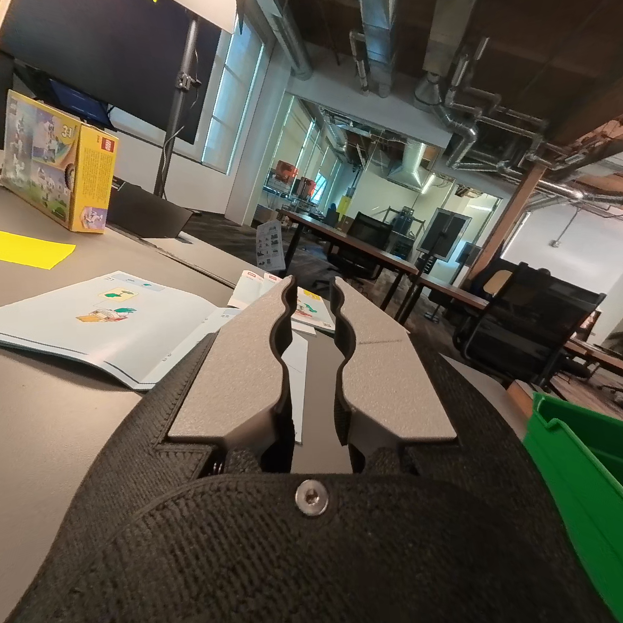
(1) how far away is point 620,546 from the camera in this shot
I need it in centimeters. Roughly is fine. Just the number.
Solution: 12
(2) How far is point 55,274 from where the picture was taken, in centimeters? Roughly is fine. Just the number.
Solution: 28
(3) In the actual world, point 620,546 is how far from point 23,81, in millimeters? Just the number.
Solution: 2055
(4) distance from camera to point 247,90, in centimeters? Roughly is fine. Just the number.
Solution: 455
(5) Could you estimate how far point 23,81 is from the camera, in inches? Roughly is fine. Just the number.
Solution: 47
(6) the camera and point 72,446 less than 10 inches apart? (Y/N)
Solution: Y
